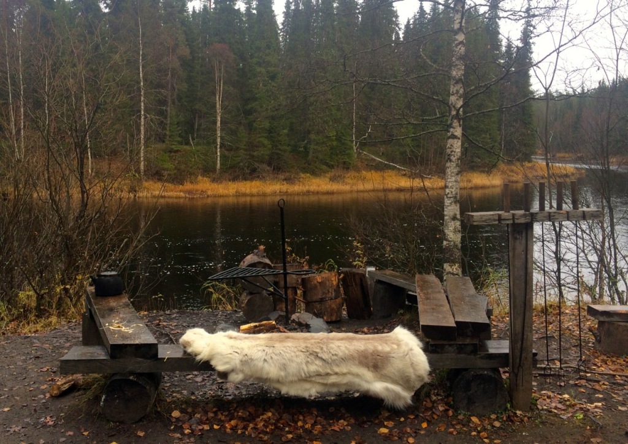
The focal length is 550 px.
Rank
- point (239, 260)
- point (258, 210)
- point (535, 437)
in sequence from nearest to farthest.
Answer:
point (535, 437) < point (239, 260) < point (258, 210)

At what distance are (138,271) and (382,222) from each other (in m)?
5.27

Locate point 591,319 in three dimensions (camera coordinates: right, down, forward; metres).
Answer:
(3.40, 1.20, 6.77)

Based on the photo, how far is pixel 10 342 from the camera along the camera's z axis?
5.86 meters

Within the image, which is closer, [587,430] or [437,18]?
[587,430]

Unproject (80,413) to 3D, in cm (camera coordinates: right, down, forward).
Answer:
(-166, 136, 392)

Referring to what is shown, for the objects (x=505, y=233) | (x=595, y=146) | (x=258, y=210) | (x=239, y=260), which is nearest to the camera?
(x=595, y=146)

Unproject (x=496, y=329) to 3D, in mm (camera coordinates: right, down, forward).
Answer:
(2037, 1198, 6160)

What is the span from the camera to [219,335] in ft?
12.9

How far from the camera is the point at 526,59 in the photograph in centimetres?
700

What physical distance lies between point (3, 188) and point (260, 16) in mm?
36104

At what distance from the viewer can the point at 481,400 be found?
394 cm

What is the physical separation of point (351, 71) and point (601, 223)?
16.0ft

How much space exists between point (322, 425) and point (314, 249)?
37.5 feet

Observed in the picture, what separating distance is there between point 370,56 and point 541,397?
5.15m

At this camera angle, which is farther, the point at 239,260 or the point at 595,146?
the point at 239,260

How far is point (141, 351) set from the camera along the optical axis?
377 centimetres

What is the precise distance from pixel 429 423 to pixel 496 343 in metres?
0.78

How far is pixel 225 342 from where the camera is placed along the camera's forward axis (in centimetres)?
385

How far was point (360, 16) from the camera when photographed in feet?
26.2

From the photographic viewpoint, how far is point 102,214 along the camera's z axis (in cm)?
834

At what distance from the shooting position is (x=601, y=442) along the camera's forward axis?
11.7 feet

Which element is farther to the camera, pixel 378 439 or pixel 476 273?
pixel 476 273
